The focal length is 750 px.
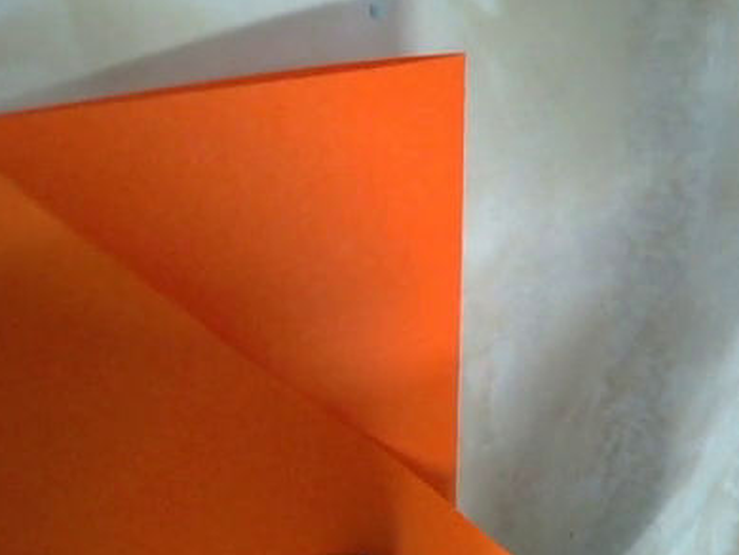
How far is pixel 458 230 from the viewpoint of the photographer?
93 millimetres

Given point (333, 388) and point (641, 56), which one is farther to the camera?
point (641, 56)

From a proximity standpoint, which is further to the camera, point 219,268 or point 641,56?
point 641,56

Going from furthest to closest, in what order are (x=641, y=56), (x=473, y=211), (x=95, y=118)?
1. (x=641, y=56)
2. (x=473, y=211)
3. (x=95, y=118)

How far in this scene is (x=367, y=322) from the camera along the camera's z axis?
86 mm

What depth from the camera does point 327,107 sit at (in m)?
0.075

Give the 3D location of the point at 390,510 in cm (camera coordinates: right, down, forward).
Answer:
(0.3, 2.9, 9.1)

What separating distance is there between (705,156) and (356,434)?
115 millimetres

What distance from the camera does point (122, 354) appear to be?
0.064 meters

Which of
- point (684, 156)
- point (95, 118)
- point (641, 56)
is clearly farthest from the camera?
point (684, 156)

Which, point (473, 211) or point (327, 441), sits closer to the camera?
point (327, 441)

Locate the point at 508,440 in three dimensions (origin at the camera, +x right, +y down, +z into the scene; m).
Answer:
(0.023, 0.027, 0.121)

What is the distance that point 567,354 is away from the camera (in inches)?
5.15

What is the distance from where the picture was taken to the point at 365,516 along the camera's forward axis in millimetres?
88

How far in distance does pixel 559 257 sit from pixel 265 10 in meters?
0.069

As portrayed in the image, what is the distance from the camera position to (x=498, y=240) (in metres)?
0.108

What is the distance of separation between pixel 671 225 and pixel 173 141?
12.0cm

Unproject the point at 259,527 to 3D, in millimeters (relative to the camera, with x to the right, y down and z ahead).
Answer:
(-12, 26, 77)

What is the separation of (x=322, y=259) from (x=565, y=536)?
97mm

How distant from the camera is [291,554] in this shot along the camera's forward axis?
0.081m

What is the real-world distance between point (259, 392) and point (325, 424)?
0.034 feet

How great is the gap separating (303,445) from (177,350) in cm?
2.0

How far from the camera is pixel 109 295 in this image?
62mm
